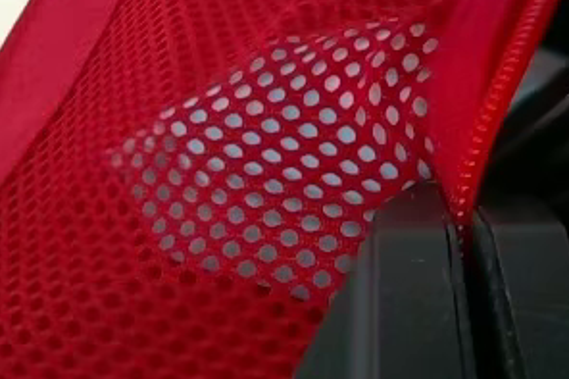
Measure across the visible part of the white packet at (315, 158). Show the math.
Actual size ≈ 5.2 cm
Edge pixels: (166, 254), (425, 88)
Size in pixels = √((425 - 166)² + (254 - 88)²) = 308 px
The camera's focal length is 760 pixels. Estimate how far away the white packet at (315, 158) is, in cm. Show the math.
Distance = focal length · actual size / size in pixels = 760 · 5.2 / 308 = 12.8 cm
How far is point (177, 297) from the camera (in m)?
0.123
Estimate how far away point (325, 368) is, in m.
0.064
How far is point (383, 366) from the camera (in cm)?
6.0
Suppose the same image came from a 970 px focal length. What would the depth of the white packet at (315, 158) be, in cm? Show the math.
Distance = focal length · actual size / size in pixels = 970 · 5.2 / 308 = 16.4 cm
